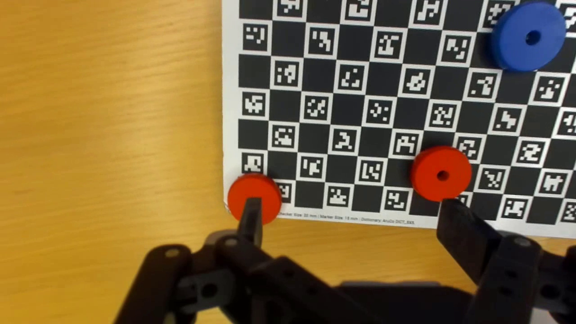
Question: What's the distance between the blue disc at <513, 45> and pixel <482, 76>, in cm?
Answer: 2.2

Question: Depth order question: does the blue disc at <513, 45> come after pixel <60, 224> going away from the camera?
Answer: no

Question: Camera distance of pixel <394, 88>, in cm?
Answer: 20.5

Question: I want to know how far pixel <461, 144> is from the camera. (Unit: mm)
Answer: 213

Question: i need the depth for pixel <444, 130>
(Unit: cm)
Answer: 21.1

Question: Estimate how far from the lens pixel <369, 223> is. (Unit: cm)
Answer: 24.0

